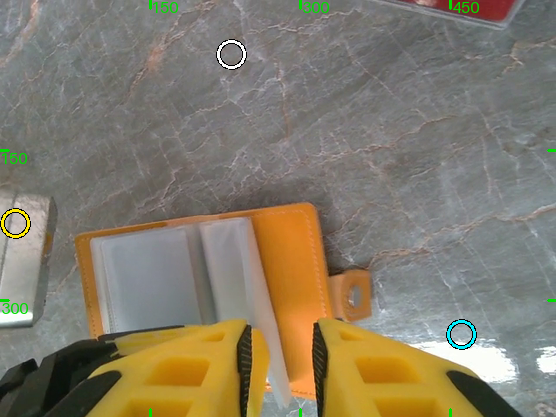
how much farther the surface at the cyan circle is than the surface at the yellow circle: 0.058 m.
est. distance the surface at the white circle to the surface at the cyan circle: 0.190 m.
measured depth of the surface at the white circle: 0.192 m.
